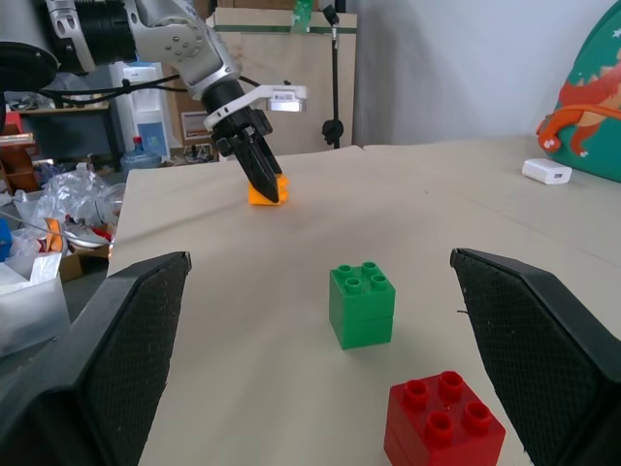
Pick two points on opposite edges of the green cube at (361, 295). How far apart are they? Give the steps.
Physical size ≈ 4.8 cm
Opposite edges: (360, 266), (365, 345)
Size in pixels = √((365 - 360)² + (345 - 266)²) = 79 px
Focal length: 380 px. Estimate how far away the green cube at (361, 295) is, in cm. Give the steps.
Depth = focal length × physical size / size in pixels = 380 × 4.8 / 79 = 23.1 cm
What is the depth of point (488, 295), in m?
0.086
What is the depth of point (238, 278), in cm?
30.4
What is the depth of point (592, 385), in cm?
5.7
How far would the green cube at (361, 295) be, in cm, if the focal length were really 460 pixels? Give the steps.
Depth = focal length × physical size / size in pixels = 460 × 4.8 / 79 = 27.9 cm
